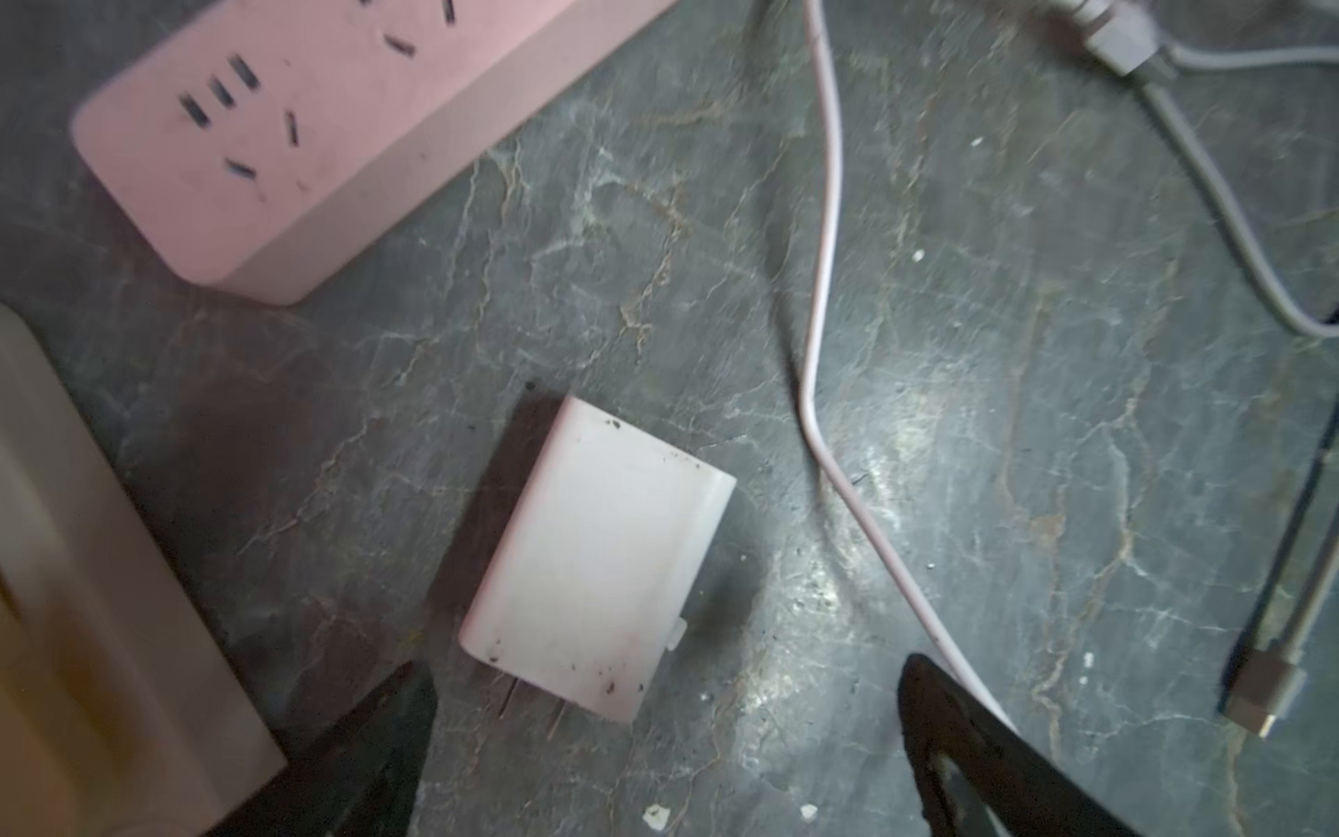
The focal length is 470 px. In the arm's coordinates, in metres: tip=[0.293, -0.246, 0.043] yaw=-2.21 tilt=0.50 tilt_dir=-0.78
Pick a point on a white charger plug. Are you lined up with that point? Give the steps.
White charger plug: at (602, 558)
Where the gripper would land: (660, 645)
Offset right in the picture ≈ -0.014 m
Offset up in the picture ≈ 0.019 m
Picture right, in the arm's axes = (cos(yaw), sin(yaw)) = (cos(-2.21), sin(-2.21)) = (-0.597, -0.803)
Picture up, in the arm's axes = (-sin(yaw), cos(yaw)) = (0.803, -0.597)
Move = offset right × picture right + offset up × picture up = -0.014 × (-0.597, -0.803) + 0.019 × (0.803, -0.597) = (0.024, 0.000) m
Target = tip + move = (0.293, -0.246) + (0.024, 0.000) = (0.317, -0.246) m
Length of the move = √(0.024² + 0.000²) = 0.024 m
Lined up (within 0.02 m)? 0.024 ≥ 0.02, so no
